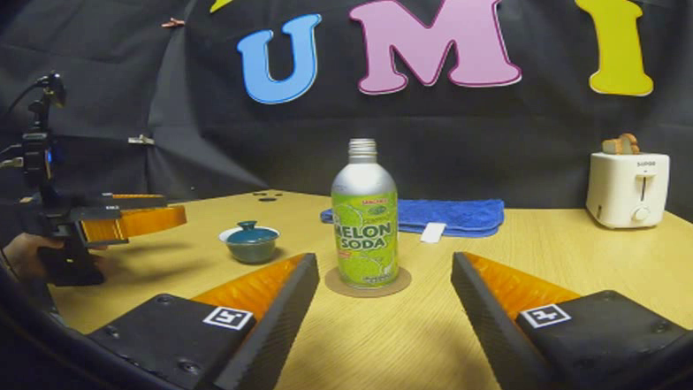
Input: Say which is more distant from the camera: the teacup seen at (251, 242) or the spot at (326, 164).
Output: The spot at (326, 164)
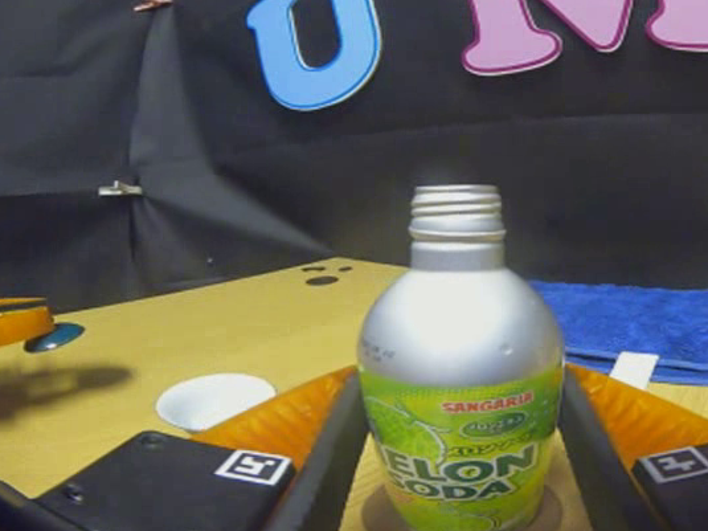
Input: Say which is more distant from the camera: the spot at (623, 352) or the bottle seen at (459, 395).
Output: The spot at (623, 352)
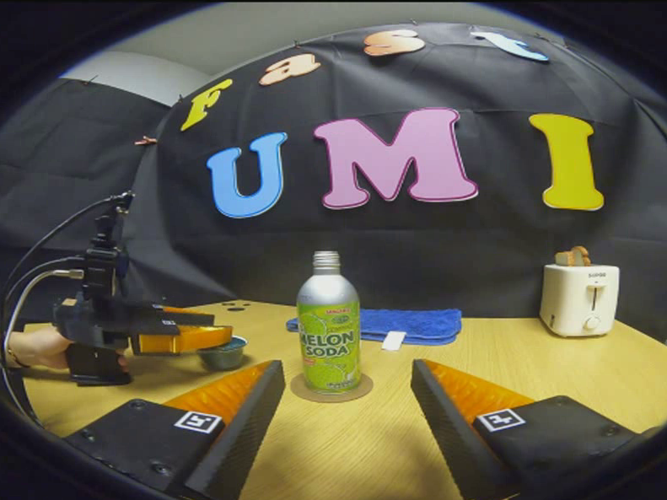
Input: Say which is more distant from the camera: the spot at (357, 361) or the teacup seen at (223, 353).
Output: The teacup seen at (223, 353)
